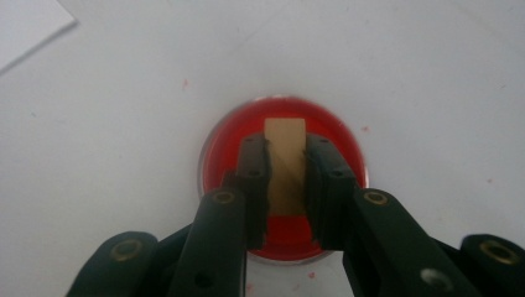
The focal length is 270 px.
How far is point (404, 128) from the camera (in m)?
0.15
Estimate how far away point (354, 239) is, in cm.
7.3
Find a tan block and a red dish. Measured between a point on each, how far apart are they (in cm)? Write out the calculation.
Tan block: at (285, 162), depth ~ 9.9 cm
Red dish: at (285, 239), depth ~ 11.5 cm
Offset in the image plane ~ 3.4 cm
Depth offset = 11.5 - 9.9 = 1.6 cm
Distance = sqrt(offset in the image plane**2 + depth offset**2) = sqrt(3.4**2 + 1.6**2) = 3.8 cm
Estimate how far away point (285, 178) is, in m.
0.10
